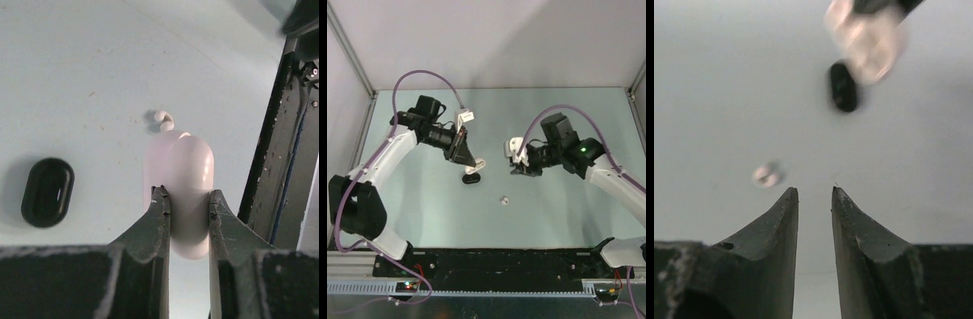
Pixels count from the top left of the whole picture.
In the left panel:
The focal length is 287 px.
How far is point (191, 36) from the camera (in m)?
0.380
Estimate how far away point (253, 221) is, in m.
0.425
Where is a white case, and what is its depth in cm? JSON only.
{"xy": [179, 193], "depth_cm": 13.3}
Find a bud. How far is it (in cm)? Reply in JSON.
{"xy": [163, 119], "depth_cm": 35.4}
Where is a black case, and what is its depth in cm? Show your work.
Position in the image: (48, 191)
Edge pixels: (40, 227), (55, 158)
Size in pixels = sqrt((55 - 40)**2 + (227 - 158)**2) = 71 px
Physical size ~ 6.5 cm
Distance = focal length * physical size / size in pixels = 287 * 6.5 / 71 = 26.3 cm
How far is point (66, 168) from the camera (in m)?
0.275
